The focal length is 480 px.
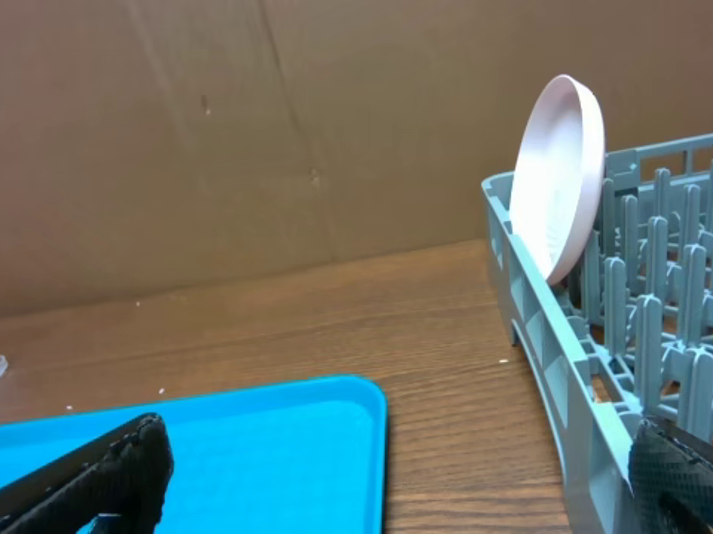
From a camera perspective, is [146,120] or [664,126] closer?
[664,126]

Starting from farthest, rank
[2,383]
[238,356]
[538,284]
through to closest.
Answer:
[2,383], [238,356], [538,284]

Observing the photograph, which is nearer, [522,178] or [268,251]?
[522,178]

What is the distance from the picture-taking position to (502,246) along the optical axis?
400 millimetres

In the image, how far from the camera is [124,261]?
2.317ft

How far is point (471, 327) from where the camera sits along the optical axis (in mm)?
452

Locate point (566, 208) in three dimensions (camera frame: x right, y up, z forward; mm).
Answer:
(178, 50, 394)

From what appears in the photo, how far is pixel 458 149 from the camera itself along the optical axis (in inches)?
22.62

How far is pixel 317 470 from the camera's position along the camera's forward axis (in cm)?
33.8

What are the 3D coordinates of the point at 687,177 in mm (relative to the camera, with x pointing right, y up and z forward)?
(351, 95, 479)

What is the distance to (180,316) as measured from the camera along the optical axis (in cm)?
63.3

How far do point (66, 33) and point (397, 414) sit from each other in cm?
56.2

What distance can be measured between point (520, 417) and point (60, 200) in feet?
2.12

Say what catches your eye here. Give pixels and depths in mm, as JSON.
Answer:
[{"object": "bare teal tray", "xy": [193, 445], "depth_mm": 396}, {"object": "grey dish rack", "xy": [700, 297], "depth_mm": 315}, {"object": "white plate", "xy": [559, 180], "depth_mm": 421}]

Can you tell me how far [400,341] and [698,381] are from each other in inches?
10.77

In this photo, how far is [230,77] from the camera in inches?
22.39

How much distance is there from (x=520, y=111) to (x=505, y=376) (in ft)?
1.07

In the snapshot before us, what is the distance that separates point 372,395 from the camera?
0.38m
